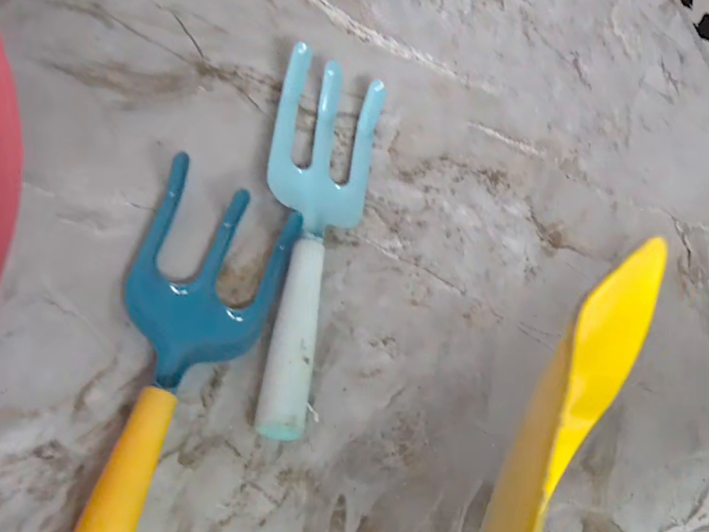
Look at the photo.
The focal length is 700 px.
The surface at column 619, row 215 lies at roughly 20.4 inches from the camera.
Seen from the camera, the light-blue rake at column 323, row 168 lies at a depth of 16.8 inches.
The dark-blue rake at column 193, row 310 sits 14.7 inches from the camera.
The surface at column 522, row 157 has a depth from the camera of 19.6 inches.
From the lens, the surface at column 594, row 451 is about 17.6 inches away.
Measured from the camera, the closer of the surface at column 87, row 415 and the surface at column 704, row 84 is the surface at column 87, row 415.
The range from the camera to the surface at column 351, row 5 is 18.8 inches.
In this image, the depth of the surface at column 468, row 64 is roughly 19.8 inches.
